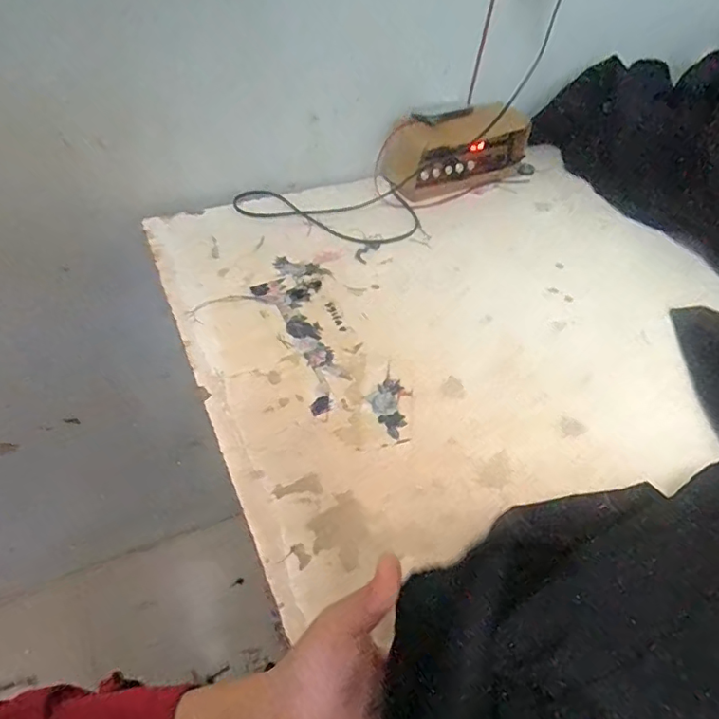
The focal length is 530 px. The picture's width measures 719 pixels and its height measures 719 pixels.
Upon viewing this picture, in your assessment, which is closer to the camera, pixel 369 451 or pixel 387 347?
pixel 369 451

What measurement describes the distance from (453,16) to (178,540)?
1.016 meters

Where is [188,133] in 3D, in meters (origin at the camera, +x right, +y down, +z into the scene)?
(-0.179, -0.236, 0.556)

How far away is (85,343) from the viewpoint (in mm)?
743

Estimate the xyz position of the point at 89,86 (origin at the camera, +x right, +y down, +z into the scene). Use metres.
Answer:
(-0.204, -0.206, 0.401)

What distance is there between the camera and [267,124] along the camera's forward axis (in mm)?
597

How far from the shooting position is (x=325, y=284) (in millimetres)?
580

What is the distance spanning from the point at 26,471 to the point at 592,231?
2.928 ft

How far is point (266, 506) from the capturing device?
15.81 inches

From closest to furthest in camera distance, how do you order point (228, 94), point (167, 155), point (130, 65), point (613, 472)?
point (130, 65) → point (613, 472) → point (228, 94) → point (167, 155)

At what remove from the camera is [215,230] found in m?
0.628

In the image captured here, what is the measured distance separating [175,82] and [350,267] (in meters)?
0.249

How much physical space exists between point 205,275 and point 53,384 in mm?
337

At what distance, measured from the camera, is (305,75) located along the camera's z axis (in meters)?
0.549

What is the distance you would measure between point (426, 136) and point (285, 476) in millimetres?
445

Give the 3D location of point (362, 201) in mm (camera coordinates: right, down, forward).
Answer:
(4, -199, 669)

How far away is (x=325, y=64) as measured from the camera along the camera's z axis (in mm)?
554

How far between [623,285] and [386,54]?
14.71 inches

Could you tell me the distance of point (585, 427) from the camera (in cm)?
46.9

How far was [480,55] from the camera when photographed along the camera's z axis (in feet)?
2.250

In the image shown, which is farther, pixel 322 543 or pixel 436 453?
pixel 436 453

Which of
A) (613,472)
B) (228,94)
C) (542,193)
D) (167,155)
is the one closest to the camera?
(613,472)

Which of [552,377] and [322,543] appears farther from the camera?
[552,377]
